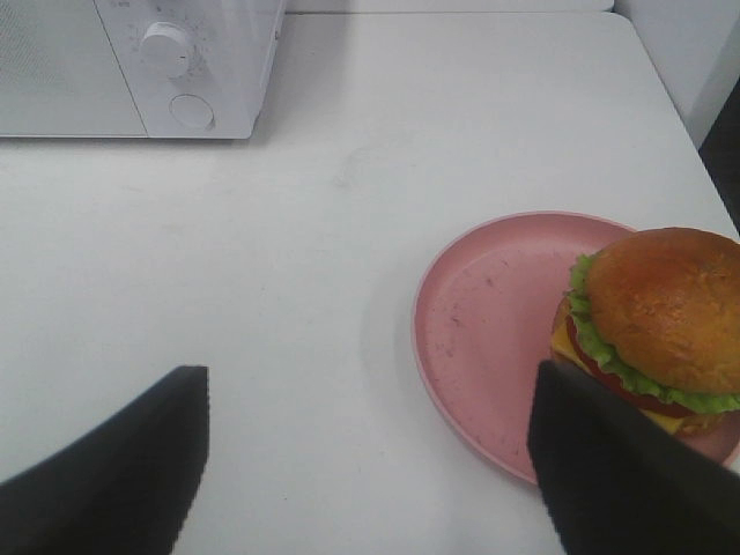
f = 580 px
- Looking at this photo, what's the depth of the plate located at [486, 324] (centimetres)? Round it.
- 40 cm.
- Tell me the distance from the viewpoint to the burger located at [655, 328]. In centimetres, please. Round it.
- 26 cm.
- Is pixel [146, 148] less than 100 cm away from where the picture was taken?
- Yep.
- How far from pixel [560, 24] is pixel [146, 148] (centimetres)? Round it.
- 47 cm.
- What depth does the camera see pixel [560, 24] at (centimetres)? Round it.
- 66 cm.
- Relative to pixel [82, 470], how far back does pixel [547, 293] sit (centimetres)? Round it.
- 33 cm.
